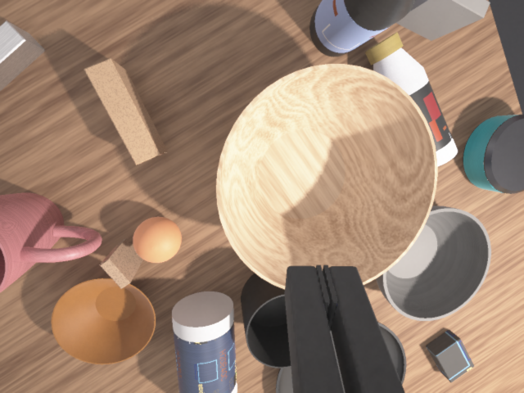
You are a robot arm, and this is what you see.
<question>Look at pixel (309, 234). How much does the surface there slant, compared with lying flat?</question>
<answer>around 54°</answer>
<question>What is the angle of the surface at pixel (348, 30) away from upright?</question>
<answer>around 0°</answer>
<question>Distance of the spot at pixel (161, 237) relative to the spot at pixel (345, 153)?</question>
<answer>around 196 millimeters</answer>
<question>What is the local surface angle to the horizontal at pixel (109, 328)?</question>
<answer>around 48°</answer>
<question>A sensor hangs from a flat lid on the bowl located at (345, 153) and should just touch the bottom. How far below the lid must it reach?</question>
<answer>around 76 millimeters</answer>
